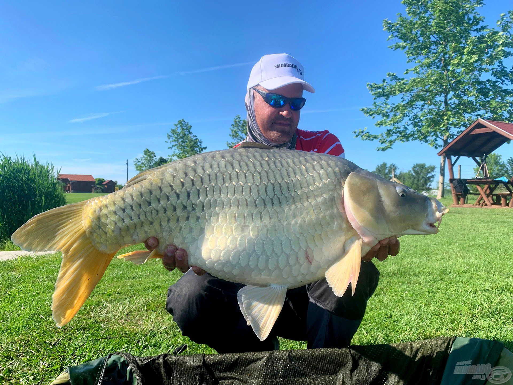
depth margin the red and white striped shirt at (318, 142) over the man at (301, 304) ... 24.0 centimeters
depth reading for the black pant ... 122.4 centimeters
nearer to lens (the spot at pixel (206, 244) / the white baseball cap) ... The spot at pixel (206, 244)
sensor-to-spot at pixel (137, 216) distance ... 99.2 centimeters
the spot at pixel (332, 201) camera distance ... 100.4 centimeters
